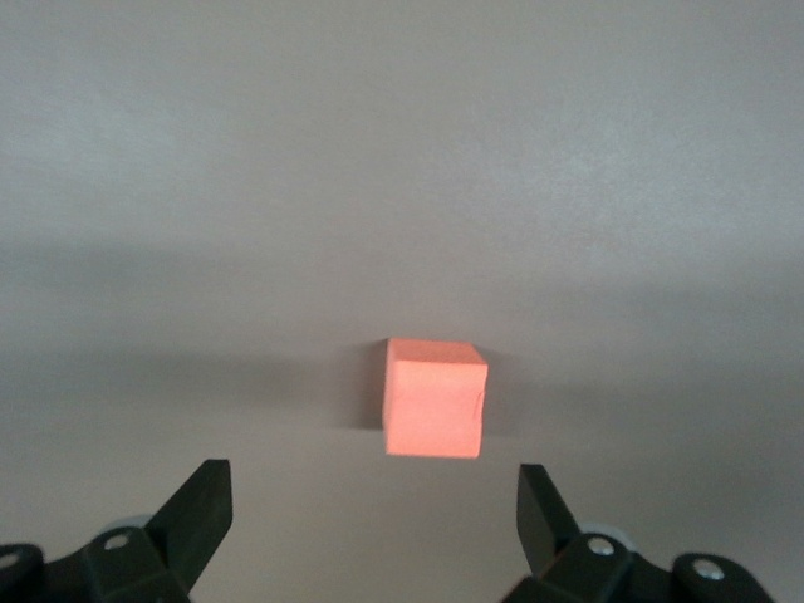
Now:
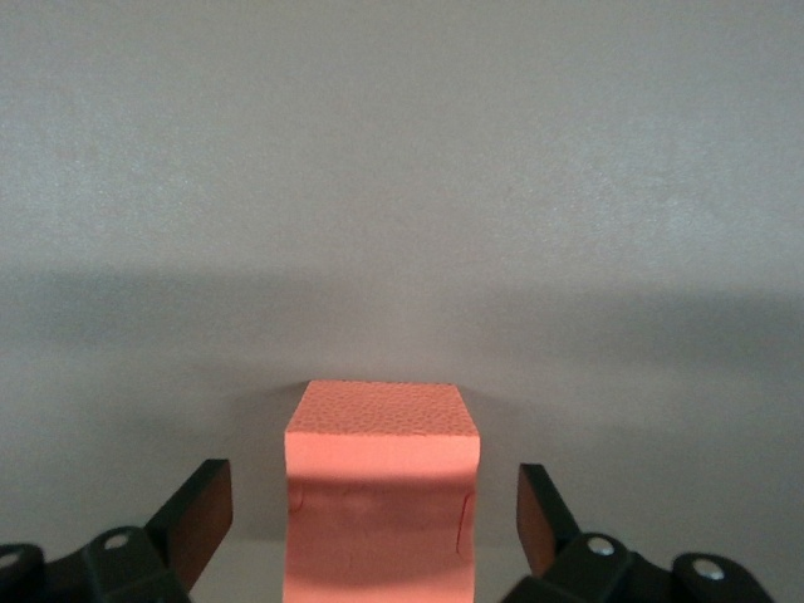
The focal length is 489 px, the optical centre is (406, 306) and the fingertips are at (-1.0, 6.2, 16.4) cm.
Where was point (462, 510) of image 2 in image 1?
[474, 402]
